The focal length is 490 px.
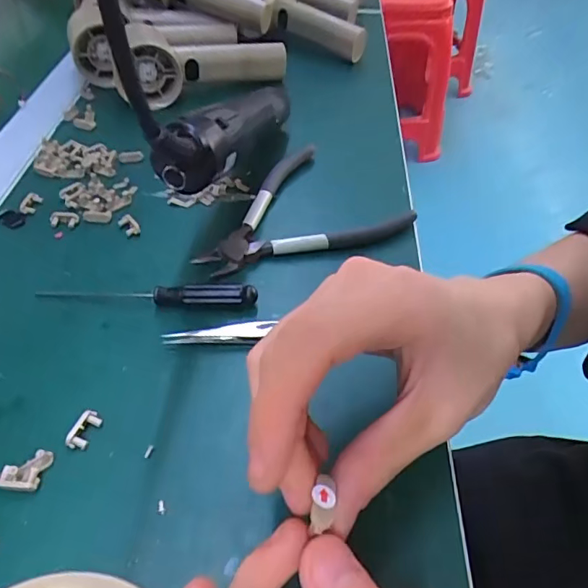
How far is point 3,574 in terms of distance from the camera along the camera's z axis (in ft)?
0.658

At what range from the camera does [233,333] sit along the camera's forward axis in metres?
0.274

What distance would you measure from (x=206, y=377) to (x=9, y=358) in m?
0.110

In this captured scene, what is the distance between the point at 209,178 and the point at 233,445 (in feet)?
0.452

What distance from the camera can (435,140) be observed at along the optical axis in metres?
1.683

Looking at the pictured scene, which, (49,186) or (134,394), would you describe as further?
(49,186)

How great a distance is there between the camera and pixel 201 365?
0.880 ft

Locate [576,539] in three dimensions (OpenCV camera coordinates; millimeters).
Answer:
(190, 166, 327)

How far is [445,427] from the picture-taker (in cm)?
17.7

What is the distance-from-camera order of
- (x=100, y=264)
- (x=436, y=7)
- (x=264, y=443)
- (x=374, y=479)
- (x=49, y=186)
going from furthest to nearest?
(x=436, y=7) → (x=49, y=186) → (x=100, y=264) → (x=374, y=479) → (x=264, y=443)

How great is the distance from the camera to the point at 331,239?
1.061ft

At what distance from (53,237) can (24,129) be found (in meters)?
0.150

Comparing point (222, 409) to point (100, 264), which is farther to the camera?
point (100, 264)

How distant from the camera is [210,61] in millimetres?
437

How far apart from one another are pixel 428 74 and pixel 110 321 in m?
1.711

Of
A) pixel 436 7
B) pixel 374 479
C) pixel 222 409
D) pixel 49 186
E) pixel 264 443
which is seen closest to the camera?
pixel 264 443

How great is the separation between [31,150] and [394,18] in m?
1.321

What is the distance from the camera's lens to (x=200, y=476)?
0.230 metres

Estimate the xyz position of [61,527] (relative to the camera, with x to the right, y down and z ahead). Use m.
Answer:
(-0.102, 0.102, 0.213)

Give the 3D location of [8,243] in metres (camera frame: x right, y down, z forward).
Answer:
(-0.192, -0.034, 0.327)

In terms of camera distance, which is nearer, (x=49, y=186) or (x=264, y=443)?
(x=264, y=443)

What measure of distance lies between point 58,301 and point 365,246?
200mm

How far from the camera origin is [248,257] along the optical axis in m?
0.315
